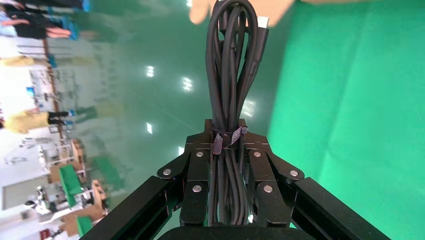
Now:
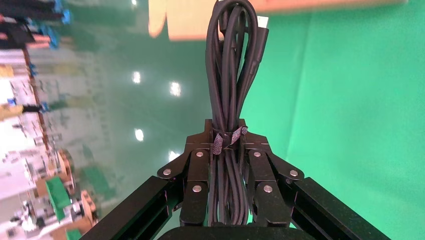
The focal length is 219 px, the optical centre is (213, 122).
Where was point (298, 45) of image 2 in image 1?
[352, 35]
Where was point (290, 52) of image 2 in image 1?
[341, 43]
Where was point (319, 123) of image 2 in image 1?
[367, 116]
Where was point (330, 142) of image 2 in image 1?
[378, 136]
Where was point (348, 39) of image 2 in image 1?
[411, 28]
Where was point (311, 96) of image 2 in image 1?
[361, 88]
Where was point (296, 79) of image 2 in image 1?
[345, 70]
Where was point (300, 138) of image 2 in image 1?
[344, 132]
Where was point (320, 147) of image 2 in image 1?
[366, 141]
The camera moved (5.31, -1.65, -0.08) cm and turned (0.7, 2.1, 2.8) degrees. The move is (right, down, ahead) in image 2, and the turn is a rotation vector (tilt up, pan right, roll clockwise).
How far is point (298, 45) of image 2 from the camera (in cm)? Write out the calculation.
Match in image 1: (352, 35)
Lens distortion: small
Without the rotation = (352, 35) rotated by (-0.7, -2.1, -2.8) degrees = (336, 34)
Disparity in x = 336 - 298 = 38 px
Pixels from centre = 336 - 213 = 123 px
Depth = (focal length * move right - pixels from centre * move ahead) / disparity = (219 * 5.31 - 123 * (-0.08)) / 38 = (1162.89 - (-9.84)) / 38 = 1172.73 / 38 = 30.9 cm
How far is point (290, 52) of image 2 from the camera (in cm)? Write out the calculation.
Match in image 1: (341, 43)
Lens distortion: small
Without the rotation = (341, 43) rotated by (-0.7, -2.1, -2.8) degrees = (326, 42)
Disparity in x = 326 - 290 = 36 px
Pixels from centre = 326 - 213 = 113 px
Depth = (focal length * move right - pixels from centre * move ahead) / disparity = (219 * 5.31 - 113 * (-0.08)) / 36 = (1162.89 - (-9.04)) / 36 = 1171.93 / 36 = 32.6 cm
